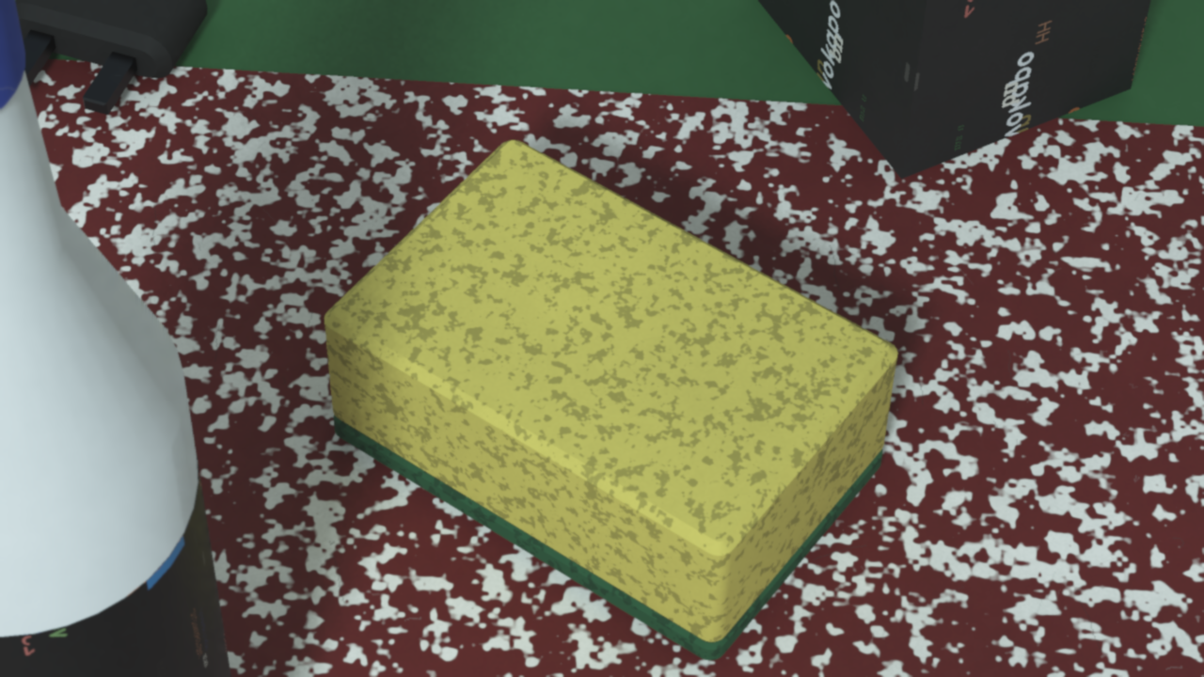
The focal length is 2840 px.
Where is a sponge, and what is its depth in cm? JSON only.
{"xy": [610, 394], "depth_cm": 58.6}
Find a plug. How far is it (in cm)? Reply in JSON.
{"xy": [109, 39], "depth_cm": 69.0}
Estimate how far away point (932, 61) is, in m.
0.653
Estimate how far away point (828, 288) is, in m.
0.660
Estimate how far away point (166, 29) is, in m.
0.691
